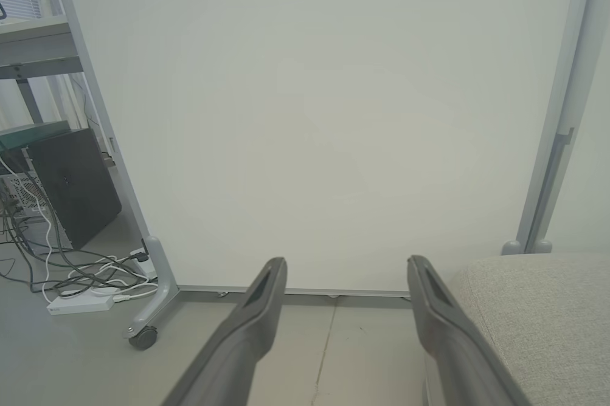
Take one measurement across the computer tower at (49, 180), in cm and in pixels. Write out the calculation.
Physical size ≈ 45.8 cm
Edges: (34, 141), (77, 249)
Size in pixels = √((77 - 34)² + (249 - 141)²) = 116 px
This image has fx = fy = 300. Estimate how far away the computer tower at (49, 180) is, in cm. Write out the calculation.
Depth = focal length · physical size / size in pixels = 300 · 45.8 / 116 = 118.4 cm
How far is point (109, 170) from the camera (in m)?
1.65
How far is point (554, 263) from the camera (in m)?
0.42
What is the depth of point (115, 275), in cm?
106.7
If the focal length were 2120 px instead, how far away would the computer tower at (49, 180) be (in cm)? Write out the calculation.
Depth = focal length · physical size / size in pixels = 2120 · 45.8 / 116 = 837.0 cm
